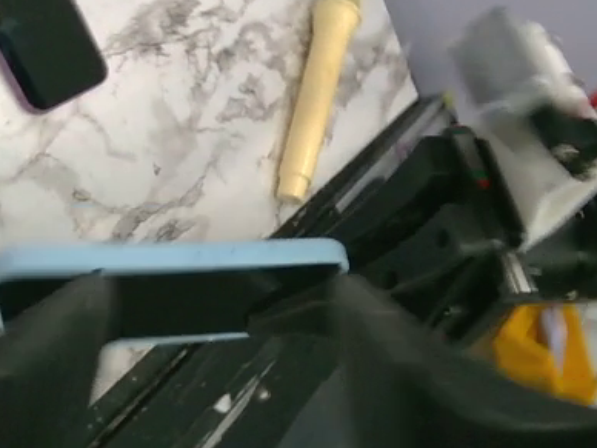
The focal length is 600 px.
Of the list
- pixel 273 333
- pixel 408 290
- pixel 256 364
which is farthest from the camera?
pixel 256 364

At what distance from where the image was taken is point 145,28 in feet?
1.48

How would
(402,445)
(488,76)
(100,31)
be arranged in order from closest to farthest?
(402,445), (488,76), (100,31)

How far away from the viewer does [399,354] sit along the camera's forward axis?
0.09 metres

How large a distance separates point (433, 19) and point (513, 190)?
0.59 m

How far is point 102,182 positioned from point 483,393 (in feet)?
1.22

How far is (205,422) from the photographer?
1.533 ft

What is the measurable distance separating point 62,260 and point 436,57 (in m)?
0.66

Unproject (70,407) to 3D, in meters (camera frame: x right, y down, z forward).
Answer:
(-0.042, 0.034, 0.108)

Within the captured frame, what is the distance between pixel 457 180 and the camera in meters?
0.24

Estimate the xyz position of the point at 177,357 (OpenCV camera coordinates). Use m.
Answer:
(-0.092, 0.102, 0.454)

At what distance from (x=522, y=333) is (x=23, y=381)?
2.752 feet

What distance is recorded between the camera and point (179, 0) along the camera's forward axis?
0.48 m

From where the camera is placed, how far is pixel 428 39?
30.47 inches

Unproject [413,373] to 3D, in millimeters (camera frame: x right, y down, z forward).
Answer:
(16, 21, 87)

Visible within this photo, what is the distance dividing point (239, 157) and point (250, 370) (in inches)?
7.11

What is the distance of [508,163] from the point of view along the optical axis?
223 mm

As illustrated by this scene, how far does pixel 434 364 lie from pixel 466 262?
0.470 feet

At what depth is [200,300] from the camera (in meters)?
0.26

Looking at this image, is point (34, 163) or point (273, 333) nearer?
point (273, 333)

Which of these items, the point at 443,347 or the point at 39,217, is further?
the point at 39,217

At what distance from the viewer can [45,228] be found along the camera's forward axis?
1.237 ft

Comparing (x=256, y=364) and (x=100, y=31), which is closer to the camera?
(x=100, y=31)
